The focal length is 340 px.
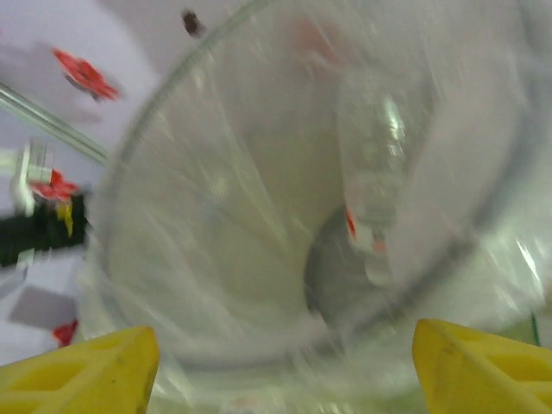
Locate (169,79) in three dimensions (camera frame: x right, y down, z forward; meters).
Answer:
(-0.090, -0.105, 0.275)

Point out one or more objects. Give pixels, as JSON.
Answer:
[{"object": "clear bag liner", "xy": [216, 216]}]

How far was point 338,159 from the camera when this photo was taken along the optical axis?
364mm

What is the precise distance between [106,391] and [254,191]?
279mm

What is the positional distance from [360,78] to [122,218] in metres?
0.21

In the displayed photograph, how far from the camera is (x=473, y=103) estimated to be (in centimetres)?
10.9

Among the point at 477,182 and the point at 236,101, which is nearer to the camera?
the point at 477,182

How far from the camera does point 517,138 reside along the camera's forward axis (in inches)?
3.83

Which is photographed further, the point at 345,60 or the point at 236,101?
the point at 236,101

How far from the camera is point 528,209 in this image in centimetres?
9.1

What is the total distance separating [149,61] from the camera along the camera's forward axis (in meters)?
0.55

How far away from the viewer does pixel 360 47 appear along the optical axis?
252mm

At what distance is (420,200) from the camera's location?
0.11m

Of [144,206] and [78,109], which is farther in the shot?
[78,109]

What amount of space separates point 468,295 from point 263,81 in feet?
0.81

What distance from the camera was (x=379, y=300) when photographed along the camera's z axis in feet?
0.33

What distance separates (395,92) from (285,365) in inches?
8.31

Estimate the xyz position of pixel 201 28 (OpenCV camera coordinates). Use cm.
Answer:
(-11.0, -25.6, 47.4)
